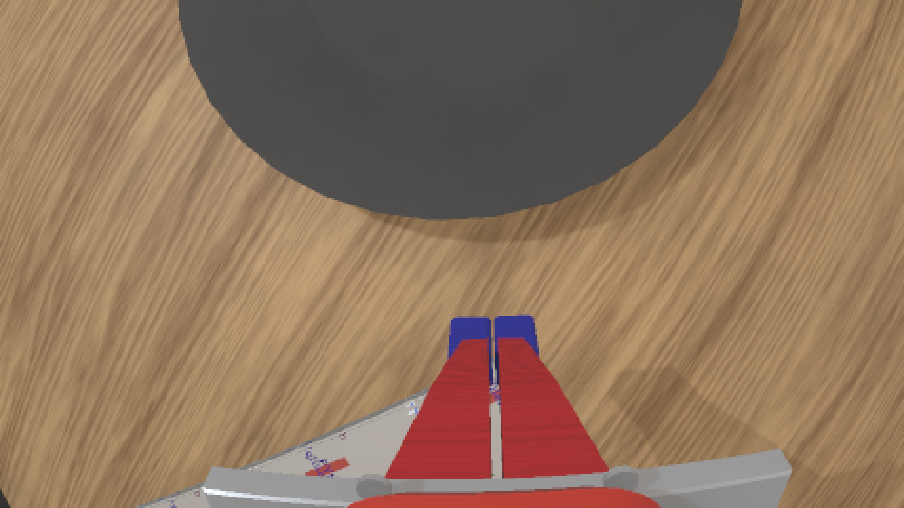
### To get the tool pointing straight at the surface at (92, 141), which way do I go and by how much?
left by 178 mm; up by 29 mm

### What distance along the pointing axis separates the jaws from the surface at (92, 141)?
97 mm

